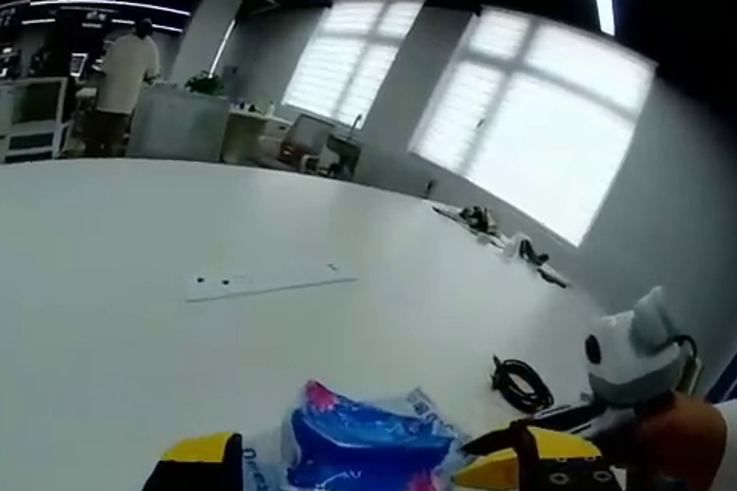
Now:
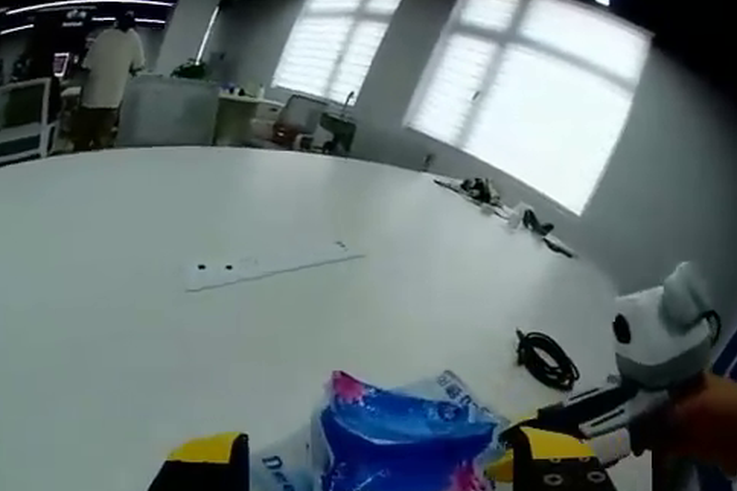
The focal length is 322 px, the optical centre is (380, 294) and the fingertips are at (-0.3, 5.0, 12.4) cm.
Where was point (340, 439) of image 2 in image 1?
[308, 439]
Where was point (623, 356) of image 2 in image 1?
[595, 375]
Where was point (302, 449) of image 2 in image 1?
[273, 443]
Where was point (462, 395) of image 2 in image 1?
[428, 413]
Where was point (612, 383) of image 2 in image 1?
[584, 401]
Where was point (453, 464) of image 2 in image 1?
[411, 471]
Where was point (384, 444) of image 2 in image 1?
[348, 447]
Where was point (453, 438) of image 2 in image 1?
[412, 447]
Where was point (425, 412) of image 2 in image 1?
[391, 424]
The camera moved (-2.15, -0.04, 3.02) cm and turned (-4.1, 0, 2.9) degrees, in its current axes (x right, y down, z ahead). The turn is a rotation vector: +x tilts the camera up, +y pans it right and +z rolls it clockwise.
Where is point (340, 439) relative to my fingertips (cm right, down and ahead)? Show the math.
In image 1: (308, 439)
Lens distortion: too large to triangulate
Estimated depth ≈ 18.1 cm
Right of the camera ≈ -2.5 cm
Down from the camera ≈ 8.8 cm
From the fingertips = (right, down, depth) - fingertips = (-2.5, 8.8, 18.1) - (-0.3, 5.0, 12.4) = (-2.2, 3.8, 5.7) cm
Would the fingertips close on that exact spot? no
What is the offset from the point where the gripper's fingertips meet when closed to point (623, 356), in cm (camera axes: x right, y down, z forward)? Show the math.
In image 1: (595, 375)
Lens distortion: too large to triangulate
Estimated depth ≈ 18.7 cm
Right of the camera ≈ 18.2 cm
Down from the camera ≈ 4.6 cm
From the fingertips = (right, down, depth) - fingertips = (18.2, 4.6, 18.7) - (-0.3, 5.0, 12.4) = (18.5, -0.4, 6.3) cm
Would the fingertips close on that exact spot? no
